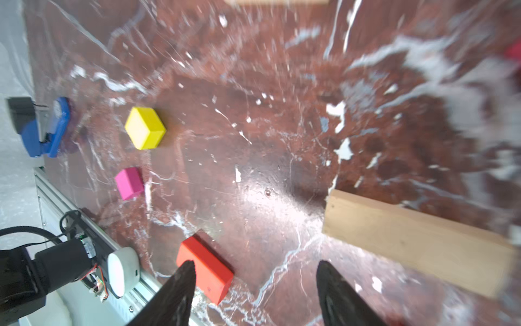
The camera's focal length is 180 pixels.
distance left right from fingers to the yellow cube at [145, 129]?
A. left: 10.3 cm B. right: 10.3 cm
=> A
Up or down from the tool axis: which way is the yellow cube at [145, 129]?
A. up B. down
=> A
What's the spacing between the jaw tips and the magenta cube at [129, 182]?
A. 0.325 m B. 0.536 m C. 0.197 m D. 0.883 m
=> C
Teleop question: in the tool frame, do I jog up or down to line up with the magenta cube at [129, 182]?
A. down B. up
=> A
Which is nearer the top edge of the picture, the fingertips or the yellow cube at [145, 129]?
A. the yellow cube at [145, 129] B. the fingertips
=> A
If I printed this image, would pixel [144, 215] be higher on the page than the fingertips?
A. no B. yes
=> B
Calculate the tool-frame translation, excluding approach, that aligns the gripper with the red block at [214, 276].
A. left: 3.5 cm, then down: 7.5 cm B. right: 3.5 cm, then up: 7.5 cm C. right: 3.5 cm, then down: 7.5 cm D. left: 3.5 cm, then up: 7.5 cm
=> A
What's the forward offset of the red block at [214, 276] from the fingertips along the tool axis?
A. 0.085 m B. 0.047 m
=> B
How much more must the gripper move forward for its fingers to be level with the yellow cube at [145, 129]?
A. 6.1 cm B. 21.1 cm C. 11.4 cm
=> C
